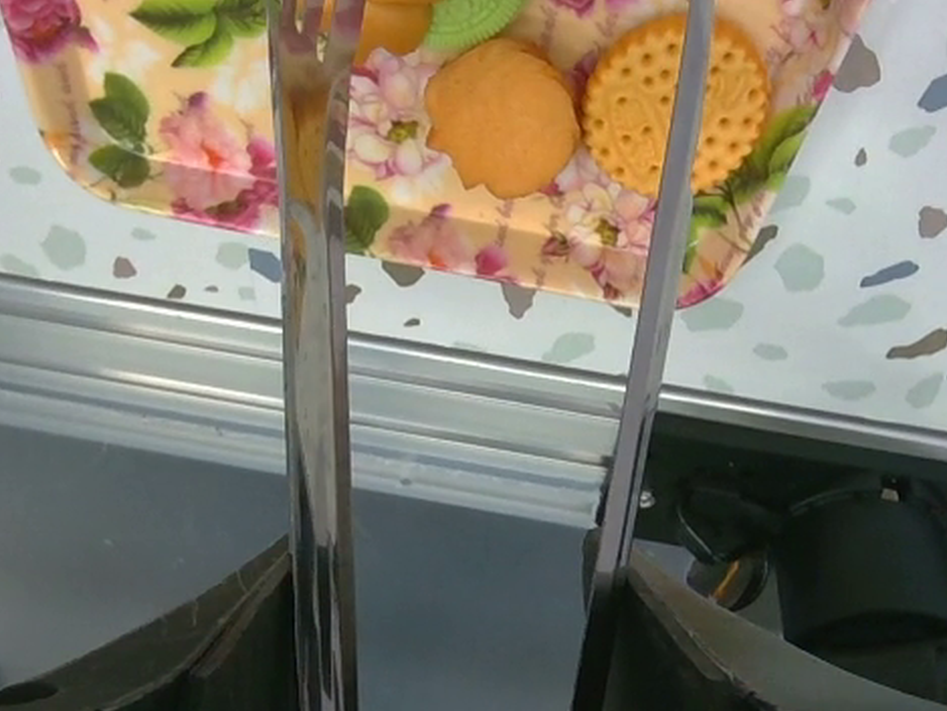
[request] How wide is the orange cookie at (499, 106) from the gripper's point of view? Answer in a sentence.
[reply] Width-wise, the orange cookie at (499, 106) comes in at 1.5 inches.
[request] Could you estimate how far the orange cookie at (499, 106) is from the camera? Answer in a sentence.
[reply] The orange cookie at (499, 106) has a depth from the camera of 8.1 inches.
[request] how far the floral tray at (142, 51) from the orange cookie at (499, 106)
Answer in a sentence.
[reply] A straight line from the floral tray at (142, 51) to the orange cookie at (499, 106) would be 4.2 inches long.
